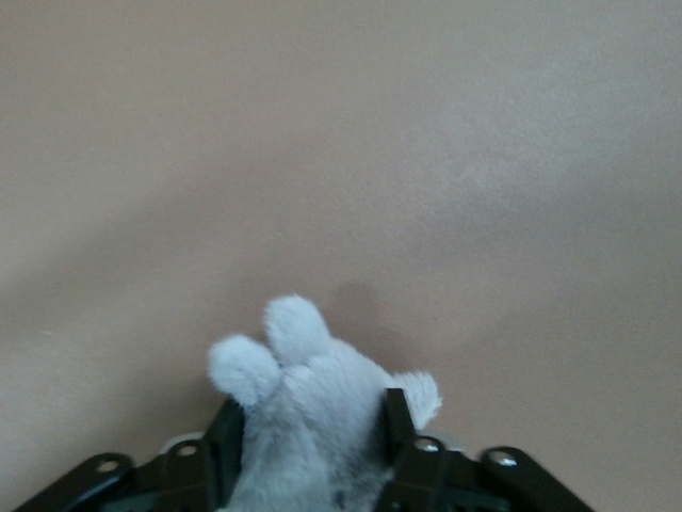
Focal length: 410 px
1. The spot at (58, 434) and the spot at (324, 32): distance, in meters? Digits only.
0.240
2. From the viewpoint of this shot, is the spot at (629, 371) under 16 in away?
yes
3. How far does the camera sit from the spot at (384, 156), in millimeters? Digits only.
204
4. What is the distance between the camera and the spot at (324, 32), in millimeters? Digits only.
209
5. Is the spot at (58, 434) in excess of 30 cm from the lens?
no
